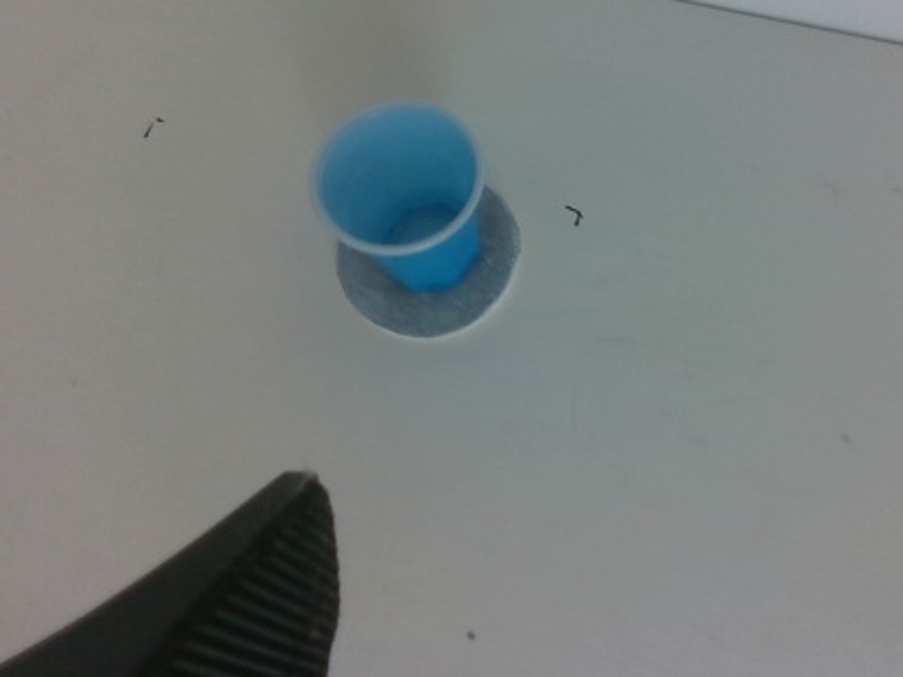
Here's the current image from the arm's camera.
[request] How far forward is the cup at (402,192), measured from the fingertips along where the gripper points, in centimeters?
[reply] About 35.9 centimeters, forward only.
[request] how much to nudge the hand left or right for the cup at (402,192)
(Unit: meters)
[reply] 0.095 meters left to line up with the cup at (402,192).
